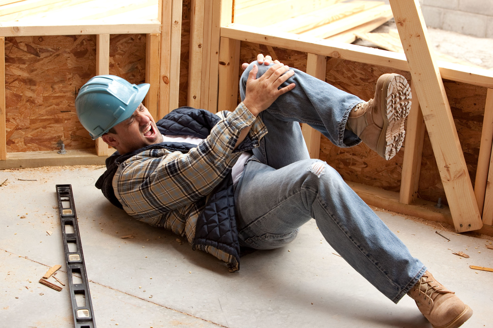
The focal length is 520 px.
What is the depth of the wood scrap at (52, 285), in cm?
221.7
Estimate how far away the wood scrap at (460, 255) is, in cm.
272.5
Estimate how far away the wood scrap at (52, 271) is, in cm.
232.0
